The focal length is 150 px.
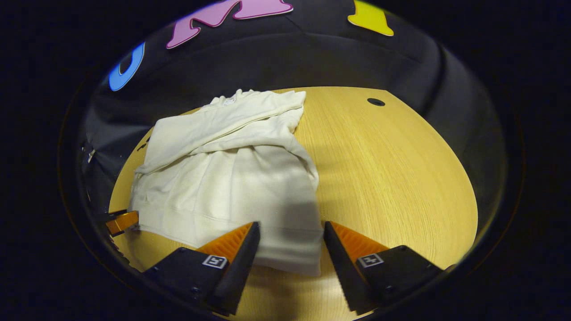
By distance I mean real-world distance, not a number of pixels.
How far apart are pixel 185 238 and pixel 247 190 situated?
0.126 metres

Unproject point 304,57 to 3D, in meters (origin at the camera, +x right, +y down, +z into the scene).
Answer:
(0.052, -0.359, 0.308)

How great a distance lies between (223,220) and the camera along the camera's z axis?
15.4cm

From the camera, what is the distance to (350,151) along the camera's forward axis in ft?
0.721

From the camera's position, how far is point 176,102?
1.280 feet

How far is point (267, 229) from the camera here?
0.142m

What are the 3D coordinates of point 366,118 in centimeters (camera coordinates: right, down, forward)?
(18.5, -12.0, 27.7)

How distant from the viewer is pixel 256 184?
18.3 centimetres

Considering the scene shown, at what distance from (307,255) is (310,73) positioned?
0.509m

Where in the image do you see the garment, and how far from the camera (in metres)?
[232, 187], 0.181 metres

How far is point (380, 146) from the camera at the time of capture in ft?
0.714

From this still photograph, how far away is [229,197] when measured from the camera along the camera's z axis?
6.83 inches

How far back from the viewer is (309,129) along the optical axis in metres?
0.270

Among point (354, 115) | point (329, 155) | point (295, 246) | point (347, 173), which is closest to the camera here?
point (295, 246)

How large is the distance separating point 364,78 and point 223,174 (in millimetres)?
548

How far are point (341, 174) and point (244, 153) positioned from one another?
5.95 inches

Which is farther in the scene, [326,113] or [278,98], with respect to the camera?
[278,98]

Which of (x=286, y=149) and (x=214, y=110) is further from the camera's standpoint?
(x=214, y=110)
